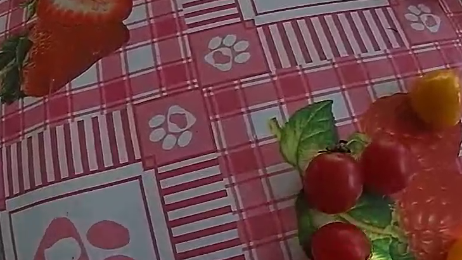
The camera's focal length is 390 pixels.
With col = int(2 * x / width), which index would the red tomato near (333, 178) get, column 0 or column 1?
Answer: Column 1
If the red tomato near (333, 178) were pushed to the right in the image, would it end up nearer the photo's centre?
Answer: No
